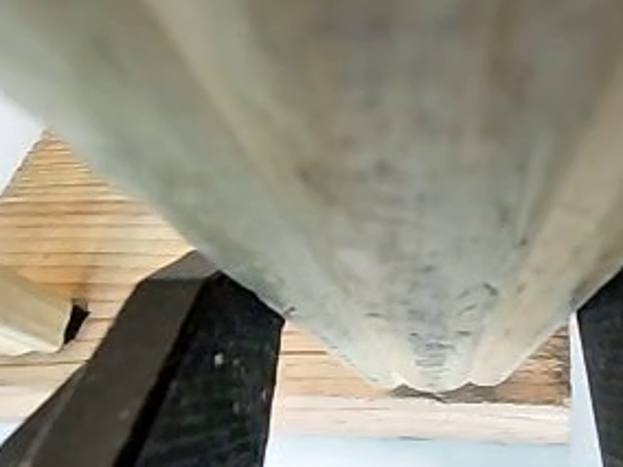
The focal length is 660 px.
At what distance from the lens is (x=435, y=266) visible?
6.5 centimetres

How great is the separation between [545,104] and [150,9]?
1.10 inches

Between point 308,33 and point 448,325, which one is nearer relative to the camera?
point 308,33

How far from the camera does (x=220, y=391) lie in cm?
7.5

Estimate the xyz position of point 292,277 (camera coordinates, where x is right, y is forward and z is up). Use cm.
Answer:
(-0.2, 7.3, -0.5)

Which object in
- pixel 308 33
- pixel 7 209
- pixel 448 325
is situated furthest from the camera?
pixel 7 209

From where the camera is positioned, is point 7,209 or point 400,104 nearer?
point 400,104

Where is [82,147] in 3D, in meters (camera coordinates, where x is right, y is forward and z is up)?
(-0.019, 0.059, 0.007)

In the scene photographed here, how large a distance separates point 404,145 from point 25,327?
0.657 ft

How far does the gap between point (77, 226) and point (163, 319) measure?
0.180 meters

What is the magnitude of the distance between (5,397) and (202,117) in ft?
0.730

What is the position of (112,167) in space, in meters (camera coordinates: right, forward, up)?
(-0.017, 0.061, 0.006)

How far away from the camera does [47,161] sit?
26.9cm

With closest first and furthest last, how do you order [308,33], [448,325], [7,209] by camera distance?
[308,33] < [448,325] < [7,209]

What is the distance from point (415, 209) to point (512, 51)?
0.019 m

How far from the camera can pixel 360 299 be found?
7.5 centimetres

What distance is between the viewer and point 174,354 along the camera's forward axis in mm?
68

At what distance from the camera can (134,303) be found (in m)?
0.076

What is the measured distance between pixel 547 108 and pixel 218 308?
43 millimetres

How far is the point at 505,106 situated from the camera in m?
0.047

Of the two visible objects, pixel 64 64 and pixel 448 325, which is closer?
pixel 64 64

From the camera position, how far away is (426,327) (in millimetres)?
81

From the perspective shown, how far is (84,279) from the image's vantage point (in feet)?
0.744
